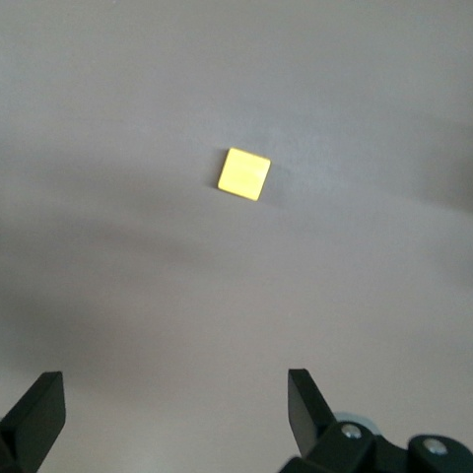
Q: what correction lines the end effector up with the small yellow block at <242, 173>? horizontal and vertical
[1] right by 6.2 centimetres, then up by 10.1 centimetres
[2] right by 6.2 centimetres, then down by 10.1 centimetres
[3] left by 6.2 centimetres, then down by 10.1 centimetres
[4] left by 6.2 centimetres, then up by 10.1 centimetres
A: 1
